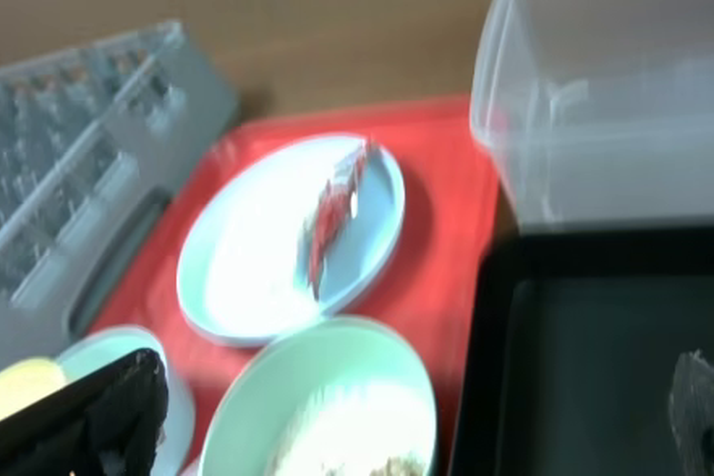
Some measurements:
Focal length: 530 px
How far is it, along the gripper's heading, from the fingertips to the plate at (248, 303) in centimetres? I'd say 23cm.
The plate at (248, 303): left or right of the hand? Left, judging by the image.
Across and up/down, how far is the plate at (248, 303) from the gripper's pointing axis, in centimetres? Go 12cm left and 16cm down.
